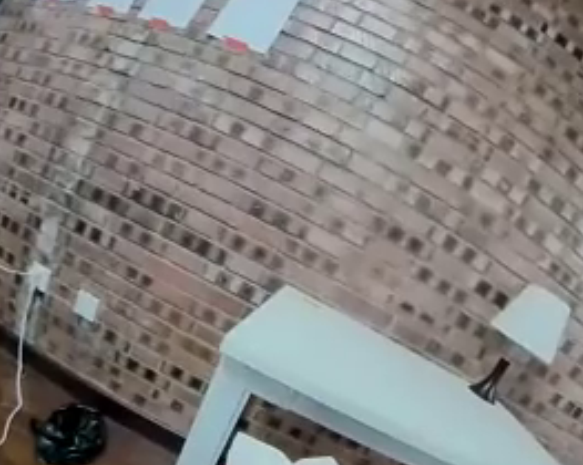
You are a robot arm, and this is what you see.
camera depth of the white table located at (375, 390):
48.2 cm
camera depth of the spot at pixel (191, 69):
108.7 cm
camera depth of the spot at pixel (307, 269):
100.8 cm
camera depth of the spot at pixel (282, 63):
105.1 cm
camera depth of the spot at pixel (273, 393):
42.7 cm
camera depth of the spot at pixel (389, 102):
100.5 cm
